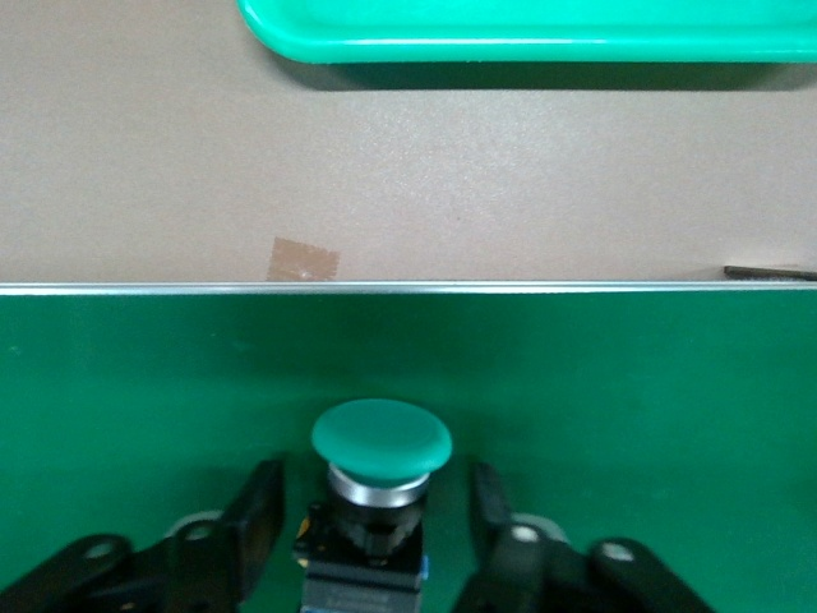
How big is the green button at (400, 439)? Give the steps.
Physical size ≈ 3.9 cm
Edges: (312, 439), (451, 439)
Size in pixels = 451 − 312 = 139 px
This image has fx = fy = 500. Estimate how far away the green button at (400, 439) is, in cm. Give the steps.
Depth = focal length × physical size / size in pixels = 500 × 3.9 / 139 = 14.0 cm
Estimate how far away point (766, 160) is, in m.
0.208
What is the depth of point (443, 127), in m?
0.208
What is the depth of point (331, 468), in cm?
13.8
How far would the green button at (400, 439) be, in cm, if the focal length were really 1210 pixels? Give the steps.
Depth = focal length × physical size / size in pixels = 1210 × 3.9 / 139 = 33.9 cm
